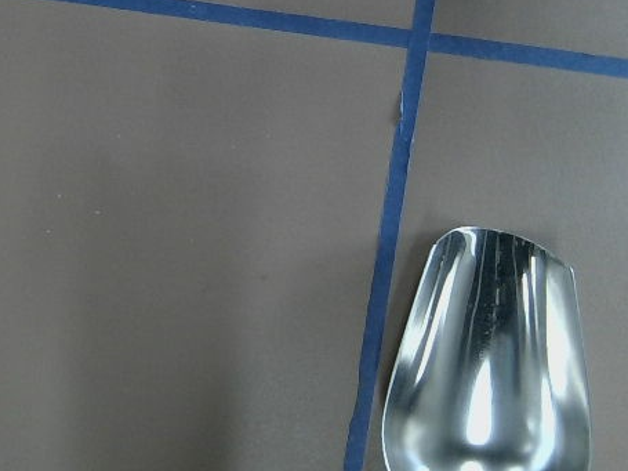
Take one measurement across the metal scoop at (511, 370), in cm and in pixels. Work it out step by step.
Real size ≈ 9.4 cm
Edges: (392, 370), (585, 370)
Apparent size = 585 - 392 = 193 px
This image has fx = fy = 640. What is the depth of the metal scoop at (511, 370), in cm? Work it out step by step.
Depth = focal length × real size / apparent size = 640 × 9.4 / 193 = 31.2 cm
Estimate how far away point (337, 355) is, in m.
0.34
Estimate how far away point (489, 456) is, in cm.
31.3
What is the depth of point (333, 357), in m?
0.34
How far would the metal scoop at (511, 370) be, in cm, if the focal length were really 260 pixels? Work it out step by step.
Depth = focal length × real size / apparent size = 260 × 9.4 / 193 = 12.7 cm
